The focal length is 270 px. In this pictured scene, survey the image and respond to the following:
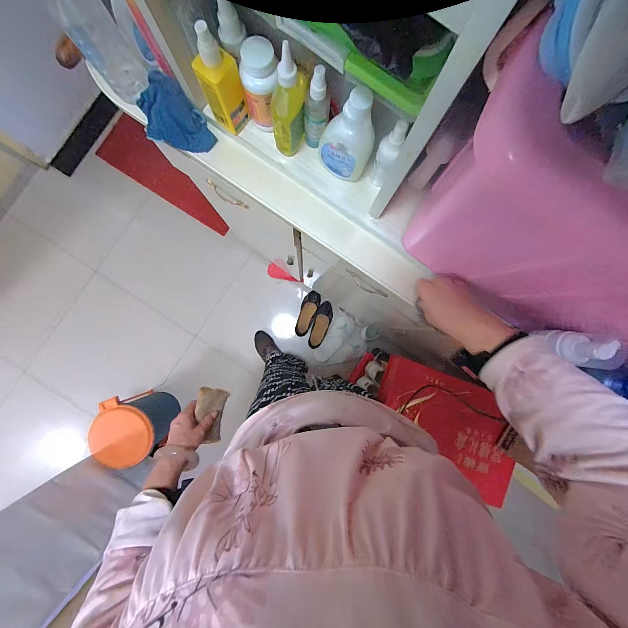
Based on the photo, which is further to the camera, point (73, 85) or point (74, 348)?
point (74, 348)

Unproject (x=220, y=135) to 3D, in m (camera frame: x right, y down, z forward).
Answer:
(-0.170, -0.323, 0.482)

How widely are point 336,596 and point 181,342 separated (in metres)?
2.032

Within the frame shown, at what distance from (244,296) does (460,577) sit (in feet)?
4.400

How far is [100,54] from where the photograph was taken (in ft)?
1.381

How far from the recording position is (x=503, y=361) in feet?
1.063

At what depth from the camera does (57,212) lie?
4.460 feet

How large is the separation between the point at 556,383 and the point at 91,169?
1939 millimetres

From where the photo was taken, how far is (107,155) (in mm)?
1387

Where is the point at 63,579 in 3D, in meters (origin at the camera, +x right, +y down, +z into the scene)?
(-0.620, 0.657, 0.657)

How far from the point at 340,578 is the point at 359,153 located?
47.5cm

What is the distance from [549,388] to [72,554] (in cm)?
111.8

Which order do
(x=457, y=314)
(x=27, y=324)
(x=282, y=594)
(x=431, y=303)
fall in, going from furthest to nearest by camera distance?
(x=27, y=324)
(x=431, y=303)
(x=457, y=314)
(x=282, y=594)

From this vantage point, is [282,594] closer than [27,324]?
Yes

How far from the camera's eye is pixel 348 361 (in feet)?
4.404

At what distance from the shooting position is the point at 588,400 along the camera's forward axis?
0.273 m

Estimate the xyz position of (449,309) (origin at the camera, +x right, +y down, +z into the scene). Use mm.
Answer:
(202, -7, 396)

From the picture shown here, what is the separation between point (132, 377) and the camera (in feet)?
5.919

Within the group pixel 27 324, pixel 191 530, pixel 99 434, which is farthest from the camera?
pixel 27 324

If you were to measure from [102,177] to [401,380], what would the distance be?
1.736m

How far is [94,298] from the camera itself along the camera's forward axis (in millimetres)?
1475

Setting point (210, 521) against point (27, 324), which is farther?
point (27, 324)

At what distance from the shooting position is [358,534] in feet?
0.577
